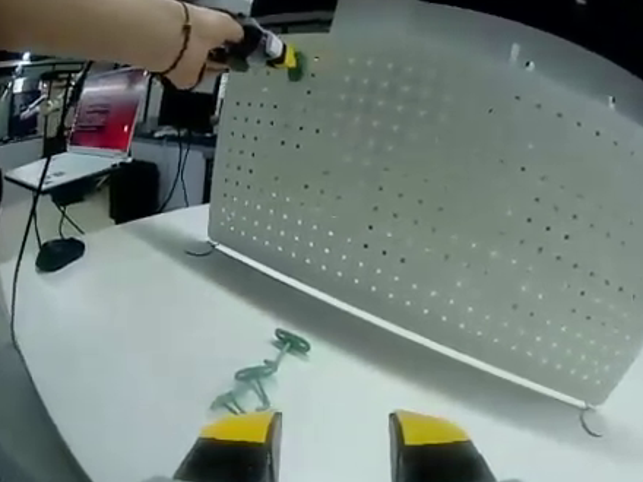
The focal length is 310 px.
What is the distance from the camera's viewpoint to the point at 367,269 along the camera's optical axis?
15.90 inches

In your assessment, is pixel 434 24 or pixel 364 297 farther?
pixel 434 24

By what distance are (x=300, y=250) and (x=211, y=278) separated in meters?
0.142

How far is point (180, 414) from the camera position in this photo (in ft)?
0.719

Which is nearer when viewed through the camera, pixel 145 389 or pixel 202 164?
pixel 145 389

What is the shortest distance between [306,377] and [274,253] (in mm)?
223

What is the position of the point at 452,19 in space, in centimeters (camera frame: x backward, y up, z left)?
(-217.1, 212.9, -119.1)

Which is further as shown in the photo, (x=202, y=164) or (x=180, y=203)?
(x=180, y=203)

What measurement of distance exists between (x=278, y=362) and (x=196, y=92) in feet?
9.827

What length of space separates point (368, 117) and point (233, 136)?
22.9cm

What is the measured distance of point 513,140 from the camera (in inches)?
10.97

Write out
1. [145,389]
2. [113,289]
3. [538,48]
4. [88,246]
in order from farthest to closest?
1. [538,48]
2. [88,246]
3. [113,289]
4. [145,389]

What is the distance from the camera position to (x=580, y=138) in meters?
0.235

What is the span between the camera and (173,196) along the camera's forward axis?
2.341 meters

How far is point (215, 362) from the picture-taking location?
29.0cm

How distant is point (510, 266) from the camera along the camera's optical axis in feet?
1.015

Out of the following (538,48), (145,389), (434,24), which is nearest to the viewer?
(145,389)

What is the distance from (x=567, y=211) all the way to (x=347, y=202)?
0.898 ft

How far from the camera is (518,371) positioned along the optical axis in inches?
12.74

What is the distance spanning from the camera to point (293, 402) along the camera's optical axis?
262 mm

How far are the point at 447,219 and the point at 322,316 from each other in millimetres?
206

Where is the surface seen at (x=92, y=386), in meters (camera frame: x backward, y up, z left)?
(-0.211, -0.132, 0.222)

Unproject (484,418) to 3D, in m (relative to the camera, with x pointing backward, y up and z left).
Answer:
(-0.266, -0.193, -0.181)
